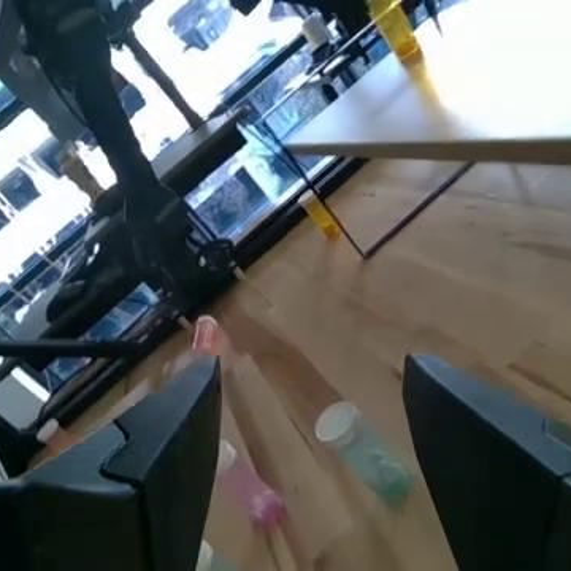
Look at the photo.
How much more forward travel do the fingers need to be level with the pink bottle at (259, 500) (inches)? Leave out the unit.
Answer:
7.5
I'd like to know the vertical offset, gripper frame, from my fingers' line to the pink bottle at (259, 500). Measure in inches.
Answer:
8.4 down
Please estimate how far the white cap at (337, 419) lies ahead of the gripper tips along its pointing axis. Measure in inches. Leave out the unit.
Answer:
5.8
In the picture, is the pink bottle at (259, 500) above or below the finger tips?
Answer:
Below.
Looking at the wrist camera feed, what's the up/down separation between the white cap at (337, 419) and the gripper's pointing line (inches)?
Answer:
4.5 down
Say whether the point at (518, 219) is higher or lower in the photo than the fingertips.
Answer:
Higher.
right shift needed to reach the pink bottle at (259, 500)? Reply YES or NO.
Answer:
NO.
